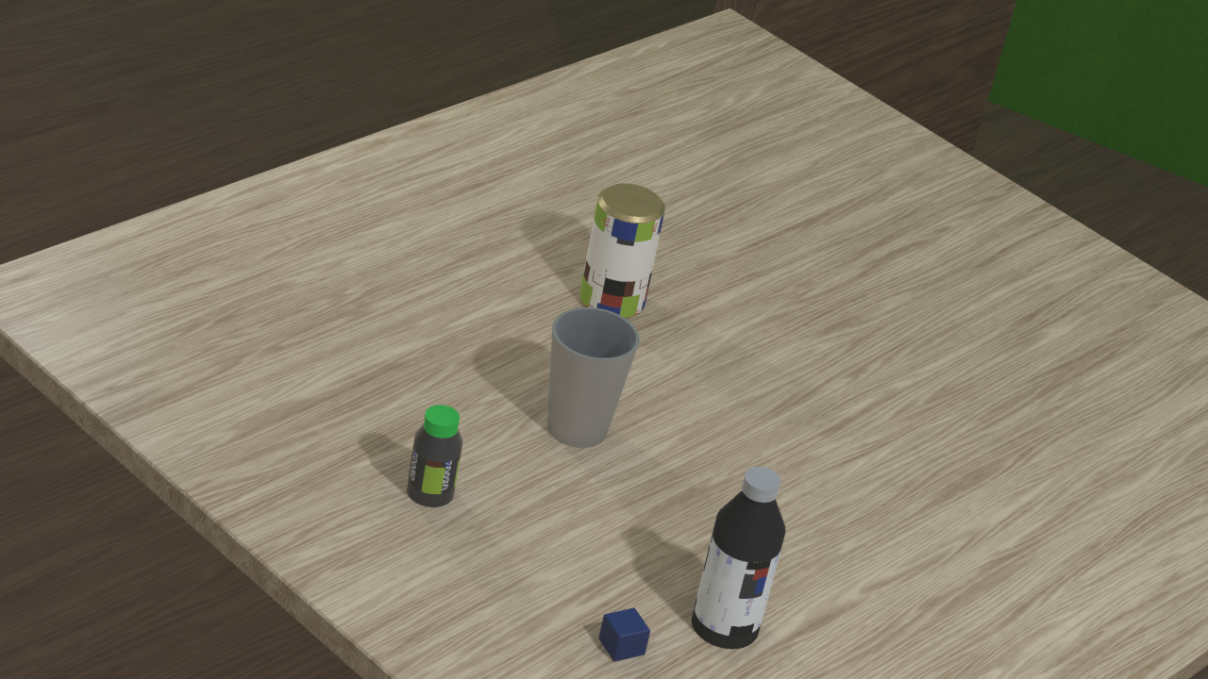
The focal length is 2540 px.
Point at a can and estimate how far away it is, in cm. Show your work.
Location: (622, 249)
Edge pixels: (588, 243), (654, 256)
Apparent span = sqrt((654 - 588)^2 + (256 - 243)^2) = 67 px
Real span ≈ 6.5 cm
Distance from the camera = focal length * real span / apparent span = 2540 * 6.5 / 67 = 246.4 cm
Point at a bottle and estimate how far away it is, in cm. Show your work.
Location: (741, 563)
Edge pixels: (709, 548), (775, 566)
Apparent span = sqrt((775 - 709)^2 + (566 - 548)^2) = 68 px
Real span ≈ 5.7 cm
Distance from the camera = focal length * real span / apparent span = 2540 * 5.7 / 68 = 212.9 cm
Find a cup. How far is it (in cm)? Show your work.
Location: (588, 373)
Edge pixels: (559, 441), (603, 310)
Apparent span = sqrt((603 - 559)^2 + (441 - 310)^2) = 138 px
Real span ≈ 12.7 cm
Distance from the camera = focal length * real span / apparent span = 2540 * 12.7 / 138 = 233.8 cm
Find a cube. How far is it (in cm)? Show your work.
Location: (624, 634)
Edge pixels: (599, 640), (649, 629)
Apparent span = sqrt((649 - 599)^2 + (640 - 629)^2) = 51 px
Real span ≈ 4.4 cm
Distance from the camera = focal length * real span / apparent span = 2540 * 4.4 / 51 = 219.1 cm
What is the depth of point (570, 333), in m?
2.32
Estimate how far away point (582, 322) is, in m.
2.32
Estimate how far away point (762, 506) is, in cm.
206.7
